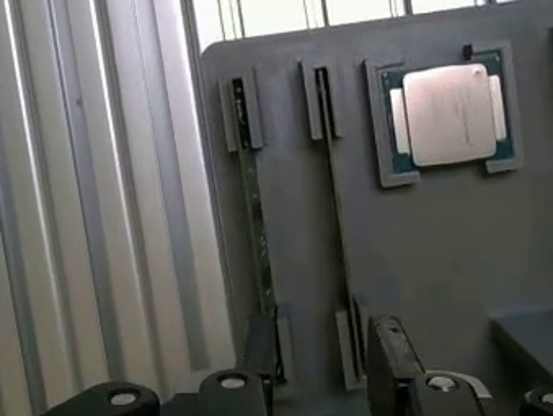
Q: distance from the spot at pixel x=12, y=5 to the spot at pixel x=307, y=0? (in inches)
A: Roughly 5.6 inches in a straight line.
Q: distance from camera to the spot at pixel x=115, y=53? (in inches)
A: About 11.8 inches.
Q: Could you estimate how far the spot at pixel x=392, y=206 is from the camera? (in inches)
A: Depth: 11.8 inches.
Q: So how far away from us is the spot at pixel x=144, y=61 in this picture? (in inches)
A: The camera is 11.9 inches from the spot at pixel x=144, y=61.
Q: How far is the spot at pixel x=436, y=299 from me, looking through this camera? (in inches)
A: About 12.0 inches.
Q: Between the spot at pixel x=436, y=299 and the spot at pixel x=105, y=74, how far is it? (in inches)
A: My estimate is 7.4 inches.
